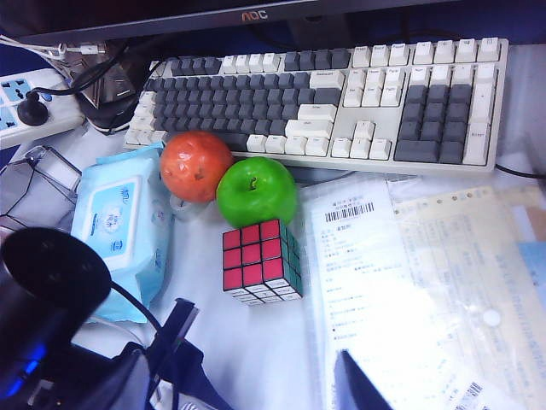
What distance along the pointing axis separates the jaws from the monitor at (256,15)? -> 0.274 m.
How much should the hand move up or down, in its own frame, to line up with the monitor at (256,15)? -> Up: 0.048 m.
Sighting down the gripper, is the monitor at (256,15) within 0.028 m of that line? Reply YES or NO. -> NO.
